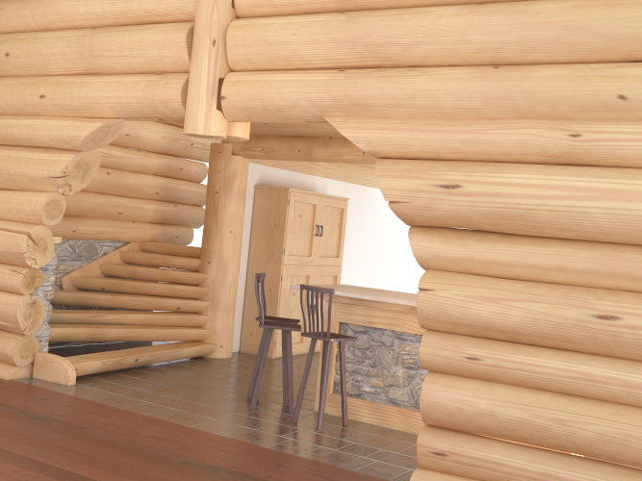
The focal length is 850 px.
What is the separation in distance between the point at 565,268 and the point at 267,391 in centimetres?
444

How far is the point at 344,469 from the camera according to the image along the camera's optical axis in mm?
6741

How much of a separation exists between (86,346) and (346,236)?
17.5ft

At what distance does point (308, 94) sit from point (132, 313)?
491 cm

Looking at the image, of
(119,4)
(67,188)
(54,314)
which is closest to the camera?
(119,4)

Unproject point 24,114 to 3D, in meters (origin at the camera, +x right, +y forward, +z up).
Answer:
(-3.16, 8.86, 1.34)

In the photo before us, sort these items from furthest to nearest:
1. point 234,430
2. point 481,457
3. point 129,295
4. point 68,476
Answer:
point 129,295 > point 234,430 > point 481,457 > point 68,476

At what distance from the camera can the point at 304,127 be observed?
10027 mm

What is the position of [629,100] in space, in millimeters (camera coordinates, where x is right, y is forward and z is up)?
(2041, 5842, 934)

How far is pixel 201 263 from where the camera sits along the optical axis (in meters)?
11.6

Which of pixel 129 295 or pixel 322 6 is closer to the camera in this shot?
pixel 322 6

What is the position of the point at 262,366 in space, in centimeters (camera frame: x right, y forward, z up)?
(-59, 855, -126)

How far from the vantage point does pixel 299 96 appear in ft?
23.2

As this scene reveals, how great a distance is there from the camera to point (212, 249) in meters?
11.5

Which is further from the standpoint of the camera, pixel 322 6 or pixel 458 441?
pixel 322 6

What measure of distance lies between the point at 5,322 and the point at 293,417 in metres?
3.18

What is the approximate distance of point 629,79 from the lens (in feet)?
19.2

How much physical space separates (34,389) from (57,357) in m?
0.51

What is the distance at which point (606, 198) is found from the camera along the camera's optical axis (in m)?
5.82

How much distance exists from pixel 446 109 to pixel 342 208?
6933 millimetres

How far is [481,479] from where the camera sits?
6.27 meters

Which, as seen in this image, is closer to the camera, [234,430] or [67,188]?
[234,430]

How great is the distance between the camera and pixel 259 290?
8.49 m
